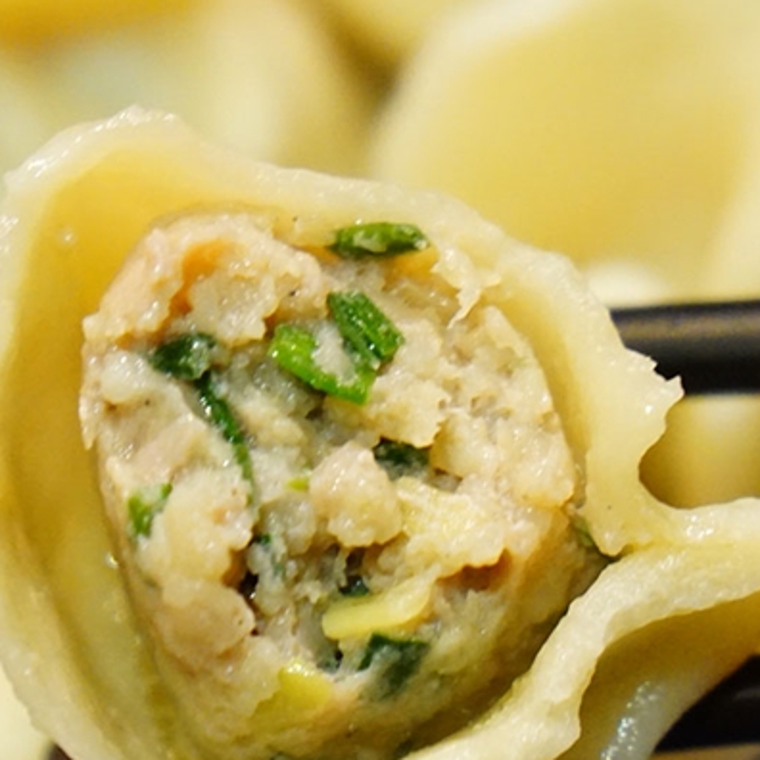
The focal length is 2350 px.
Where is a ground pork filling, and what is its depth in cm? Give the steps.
Position in the image: (329, 490)
Opposite edges: (254, 213), (398, 755)
Size in the image = √((398 − 254)² + (755 − 213)²) = 561 px
Actual size ≈ 2.5 cm
Depth = focal length × actual size / size in the image = 2350 × 2.5 / 561 = 10.5 cm
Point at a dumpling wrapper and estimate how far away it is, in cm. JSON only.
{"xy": [542, 718], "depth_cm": 10.1}
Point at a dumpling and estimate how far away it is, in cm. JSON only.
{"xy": [219, 427], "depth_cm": 10.4}
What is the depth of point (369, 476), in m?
0.102
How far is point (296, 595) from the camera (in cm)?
10.3
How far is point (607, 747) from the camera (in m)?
0.113
